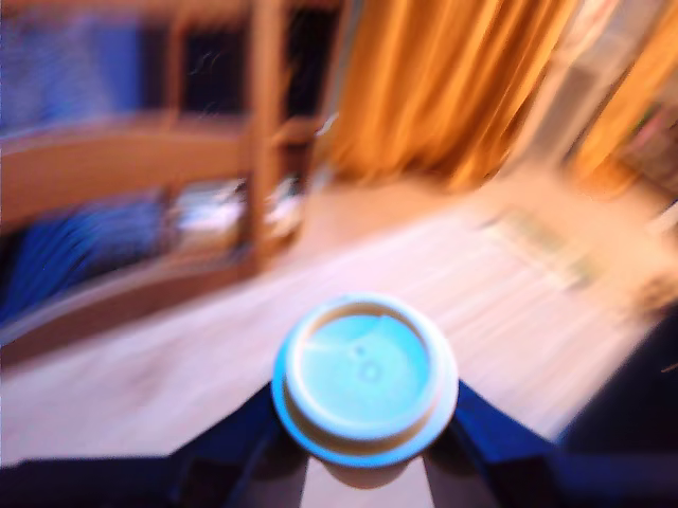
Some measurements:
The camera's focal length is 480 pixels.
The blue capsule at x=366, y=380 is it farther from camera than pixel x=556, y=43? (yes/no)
No
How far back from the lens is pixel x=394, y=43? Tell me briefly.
Depth: 1.43 meters.
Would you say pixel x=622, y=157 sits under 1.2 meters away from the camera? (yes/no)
No
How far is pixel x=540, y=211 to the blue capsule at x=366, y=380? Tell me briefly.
They're about 2.18 meters apart.
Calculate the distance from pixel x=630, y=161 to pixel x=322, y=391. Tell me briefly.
It's about 2.90 meters.
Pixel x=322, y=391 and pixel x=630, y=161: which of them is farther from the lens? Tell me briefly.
Pixel x=630, y=161, by depth.
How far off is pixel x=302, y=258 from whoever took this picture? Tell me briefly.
The camera is 1.45 meters from pixel x=302, y=258.
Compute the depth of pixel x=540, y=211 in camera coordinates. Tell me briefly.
The camera is 2.08 meters from pixel x=540, y=211.
